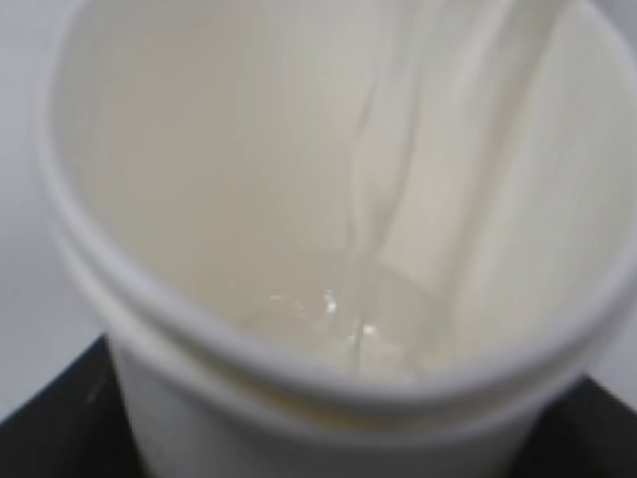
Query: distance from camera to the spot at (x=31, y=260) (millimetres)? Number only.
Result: 219
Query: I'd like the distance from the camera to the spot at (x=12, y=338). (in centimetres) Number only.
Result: 20.2
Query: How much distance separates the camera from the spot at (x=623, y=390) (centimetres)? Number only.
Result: 19.6
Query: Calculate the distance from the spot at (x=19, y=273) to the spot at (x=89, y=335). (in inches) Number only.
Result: 1.3
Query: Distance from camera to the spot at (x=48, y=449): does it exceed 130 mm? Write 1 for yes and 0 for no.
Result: 0
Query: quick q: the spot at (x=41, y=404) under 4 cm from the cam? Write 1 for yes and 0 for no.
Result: 0
